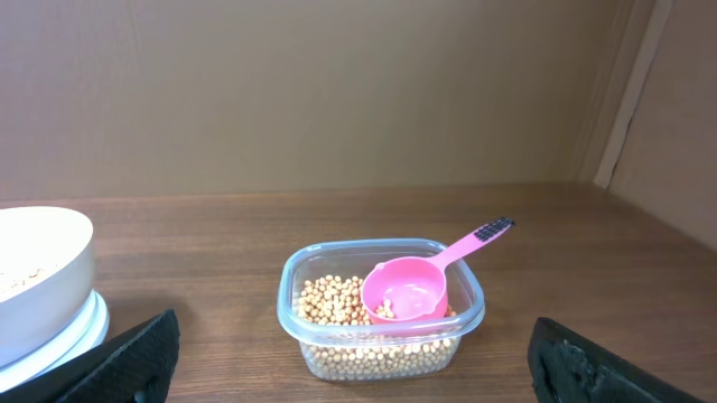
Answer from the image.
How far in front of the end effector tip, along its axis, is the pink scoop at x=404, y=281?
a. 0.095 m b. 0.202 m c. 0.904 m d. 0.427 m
b.
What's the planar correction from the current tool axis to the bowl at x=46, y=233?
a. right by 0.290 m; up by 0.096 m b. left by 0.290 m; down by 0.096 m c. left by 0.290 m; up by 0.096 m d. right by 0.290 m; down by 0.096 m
b.
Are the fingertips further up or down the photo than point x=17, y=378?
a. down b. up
b.
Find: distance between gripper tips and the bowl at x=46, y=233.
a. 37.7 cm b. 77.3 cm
a.
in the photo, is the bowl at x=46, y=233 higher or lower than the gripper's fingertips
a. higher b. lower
a.
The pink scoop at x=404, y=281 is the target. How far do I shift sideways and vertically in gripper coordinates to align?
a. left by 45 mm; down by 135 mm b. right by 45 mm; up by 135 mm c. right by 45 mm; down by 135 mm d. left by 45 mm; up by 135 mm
c.
